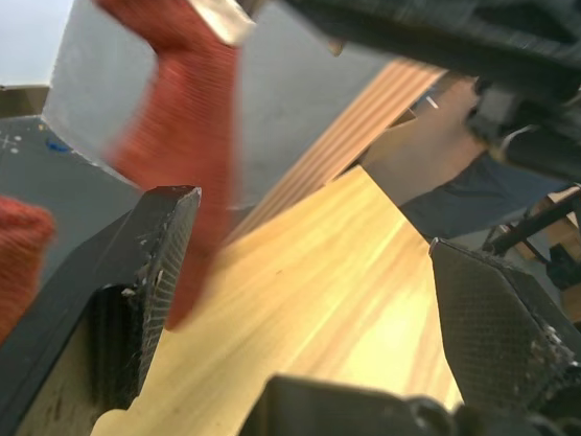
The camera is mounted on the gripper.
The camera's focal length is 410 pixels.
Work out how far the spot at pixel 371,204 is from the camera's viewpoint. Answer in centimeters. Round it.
53

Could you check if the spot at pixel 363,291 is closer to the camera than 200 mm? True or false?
False.

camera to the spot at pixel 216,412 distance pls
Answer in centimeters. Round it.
29

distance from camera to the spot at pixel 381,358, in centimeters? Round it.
38

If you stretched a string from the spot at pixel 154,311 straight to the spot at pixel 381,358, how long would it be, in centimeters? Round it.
35

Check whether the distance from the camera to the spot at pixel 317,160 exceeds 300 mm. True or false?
True.

